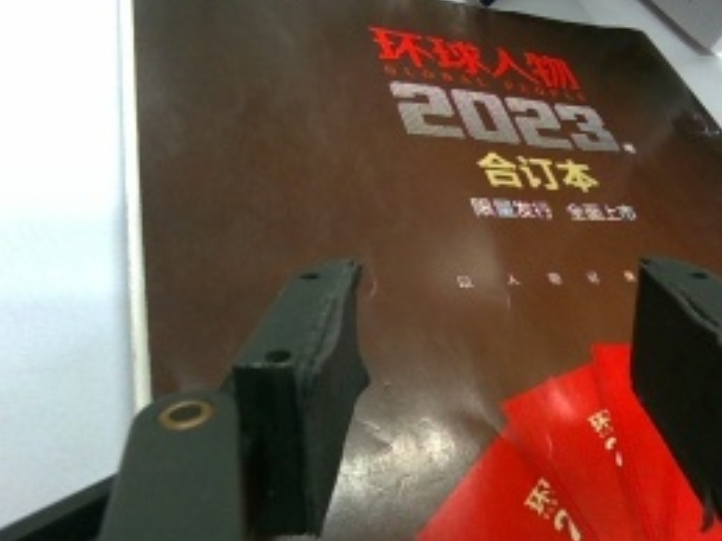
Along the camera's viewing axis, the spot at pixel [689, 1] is 26.5 centimetres out.
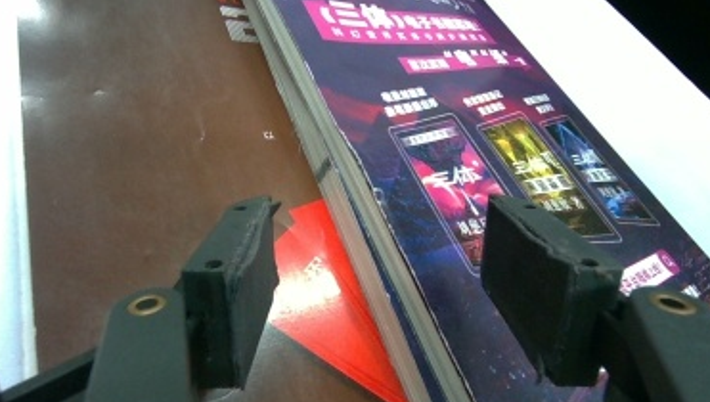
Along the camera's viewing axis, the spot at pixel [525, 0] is 32.0 centimetres out.
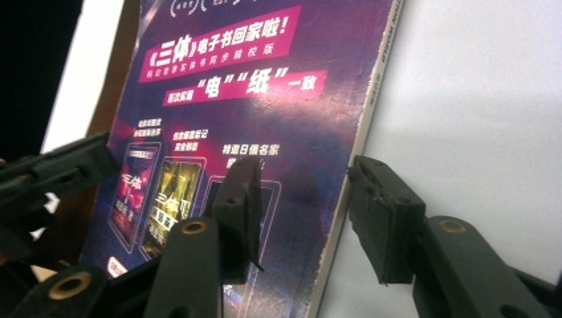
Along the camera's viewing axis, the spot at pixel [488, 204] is 8.5 centimetres out.
